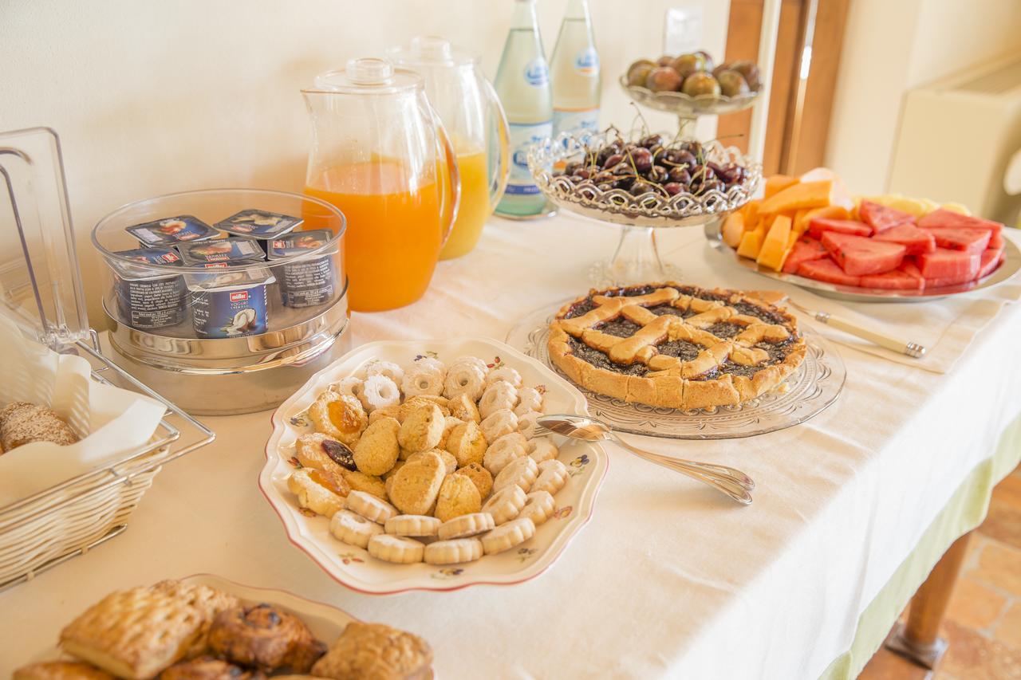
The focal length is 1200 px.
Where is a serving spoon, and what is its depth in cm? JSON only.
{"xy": [683, 466], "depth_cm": 102.6}
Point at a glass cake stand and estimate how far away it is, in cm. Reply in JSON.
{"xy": [706, 422], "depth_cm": 111.8}
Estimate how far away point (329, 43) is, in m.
1.407
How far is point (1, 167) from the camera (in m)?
1.027
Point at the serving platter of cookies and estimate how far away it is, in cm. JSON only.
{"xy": [431, 466], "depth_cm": 95.0}
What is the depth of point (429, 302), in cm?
138.0
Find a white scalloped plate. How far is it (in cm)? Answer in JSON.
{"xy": [425, 574], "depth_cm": 87.5}
